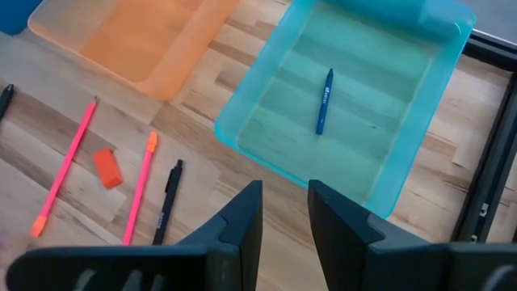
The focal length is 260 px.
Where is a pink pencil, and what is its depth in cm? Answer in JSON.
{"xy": [40, 222], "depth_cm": 31.2}
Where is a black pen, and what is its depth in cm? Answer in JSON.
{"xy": [171, 188], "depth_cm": 31.3}
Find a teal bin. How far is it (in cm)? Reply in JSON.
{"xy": [388, 43], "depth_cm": 34.8}
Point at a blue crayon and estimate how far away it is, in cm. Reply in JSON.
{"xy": [325, 99], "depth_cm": 32.6}
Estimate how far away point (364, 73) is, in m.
0.339
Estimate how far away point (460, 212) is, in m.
0.286
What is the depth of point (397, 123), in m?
0.319
